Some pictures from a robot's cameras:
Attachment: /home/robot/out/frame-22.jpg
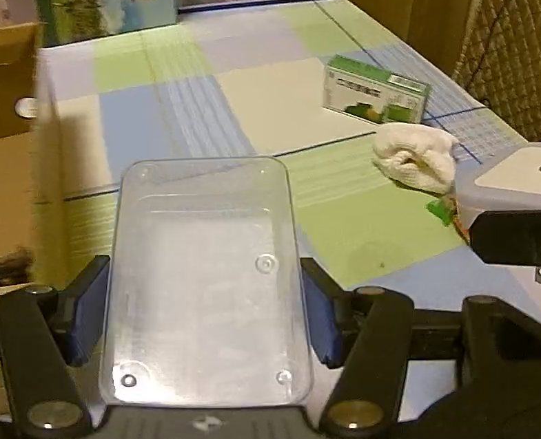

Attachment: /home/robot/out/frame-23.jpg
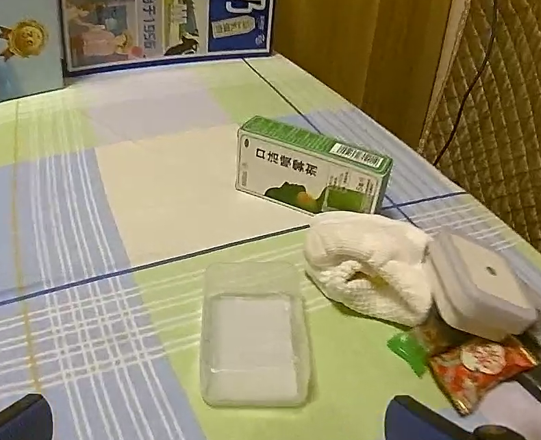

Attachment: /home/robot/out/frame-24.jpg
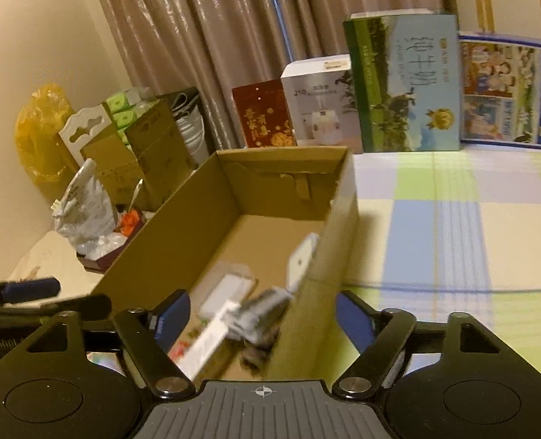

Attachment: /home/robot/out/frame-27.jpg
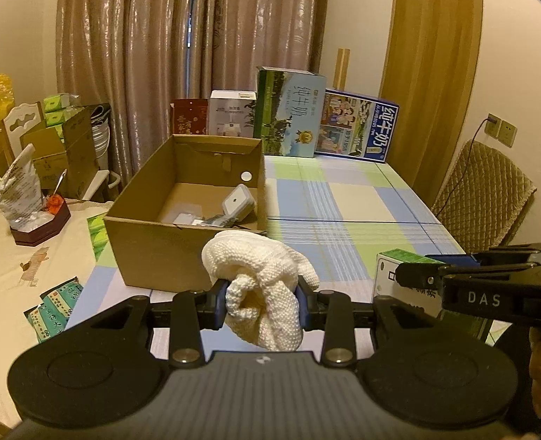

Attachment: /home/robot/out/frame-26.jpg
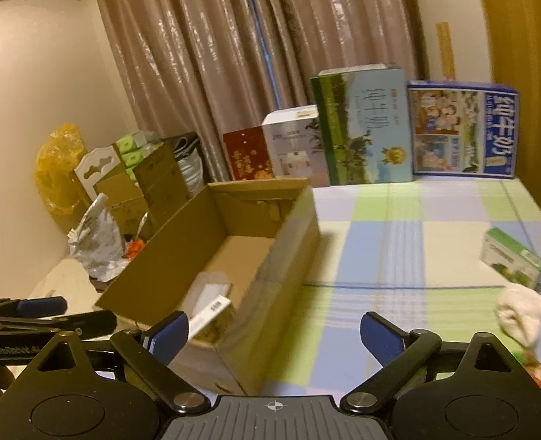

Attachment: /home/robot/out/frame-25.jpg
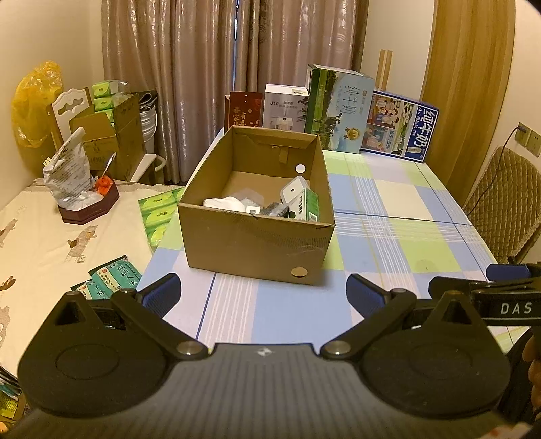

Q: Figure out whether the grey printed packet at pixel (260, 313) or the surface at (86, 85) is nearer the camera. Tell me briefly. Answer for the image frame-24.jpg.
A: the grey printed packet at pixel (260, 313)
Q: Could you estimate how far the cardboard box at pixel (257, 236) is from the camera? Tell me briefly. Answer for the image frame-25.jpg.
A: Estimated at 34.2 centimeters.
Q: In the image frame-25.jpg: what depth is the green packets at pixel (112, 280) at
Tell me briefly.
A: Somewhere near 63.2 centimeters.
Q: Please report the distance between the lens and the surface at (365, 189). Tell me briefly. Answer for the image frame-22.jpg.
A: 49.3 centimeters or so.
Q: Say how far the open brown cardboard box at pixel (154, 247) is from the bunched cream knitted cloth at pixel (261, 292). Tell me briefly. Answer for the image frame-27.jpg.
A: Straight line: 23.3 centimeters.
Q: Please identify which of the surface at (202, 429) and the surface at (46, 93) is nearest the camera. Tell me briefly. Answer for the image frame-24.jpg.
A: Looks like the surface at (202, 429).
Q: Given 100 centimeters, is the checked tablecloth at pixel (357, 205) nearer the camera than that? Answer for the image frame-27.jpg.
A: yep
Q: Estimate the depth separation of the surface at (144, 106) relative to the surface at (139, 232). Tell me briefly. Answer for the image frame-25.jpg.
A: 51.7 centimeters farther.
